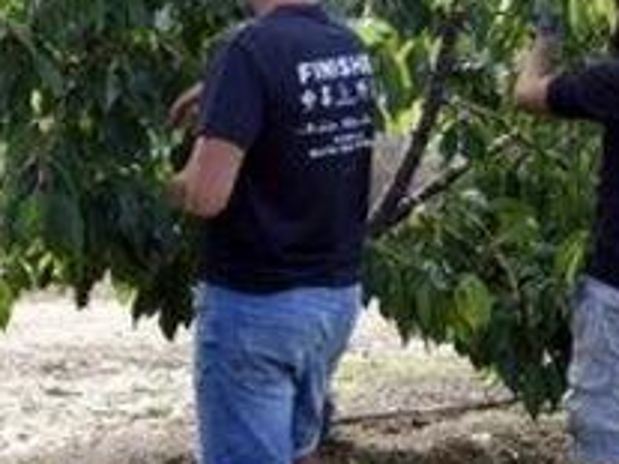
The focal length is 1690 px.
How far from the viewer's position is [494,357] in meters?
5.68

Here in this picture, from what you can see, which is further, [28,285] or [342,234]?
[28,285]

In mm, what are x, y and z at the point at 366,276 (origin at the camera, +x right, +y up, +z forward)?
(180, -140, 5360)

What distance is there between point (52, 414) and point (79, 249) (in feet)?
10.7

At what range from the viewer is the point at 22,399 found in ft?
26.1

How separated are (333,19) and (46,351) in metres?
5.71

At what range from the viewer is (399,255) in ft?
17.7

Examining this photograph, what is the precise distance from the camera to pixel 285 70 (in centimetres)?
384

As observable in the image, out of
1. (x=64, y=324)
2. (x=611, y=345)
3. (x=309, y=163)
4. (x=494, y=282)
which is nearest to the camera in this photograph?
(x=309, y=163)

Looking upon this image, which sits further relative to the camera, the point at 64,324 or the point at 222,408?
the point at 64,324

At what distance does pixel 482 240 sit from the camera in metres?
5.75

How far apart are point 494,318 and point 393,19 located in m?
1.06

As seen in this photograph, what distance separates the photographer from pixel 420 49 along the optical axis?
17.6ft

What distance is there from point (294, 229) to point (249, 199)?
12 centimetres

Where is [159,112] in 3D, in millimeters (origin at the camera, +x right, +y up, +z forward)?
(-395, 321, 4608)

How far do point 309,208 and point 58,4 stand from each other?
845 mm

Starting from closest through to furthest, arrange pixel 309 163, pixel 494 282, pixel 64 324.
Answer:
1. pixel 309 163
2. pixel 494 282
3. pixel 64 324

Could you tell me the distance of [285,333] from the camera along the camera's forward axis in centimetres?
401

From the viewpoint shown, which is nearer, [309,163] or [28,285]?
[309,163]

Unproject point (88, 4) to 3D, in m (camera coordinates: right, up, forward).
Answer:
(-0.54, 0.56, 4.27)

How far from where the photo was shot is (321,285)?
4.06 meters

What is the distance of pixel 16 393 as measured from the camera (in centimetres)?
809

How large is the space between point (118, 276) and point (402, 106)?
101 cm
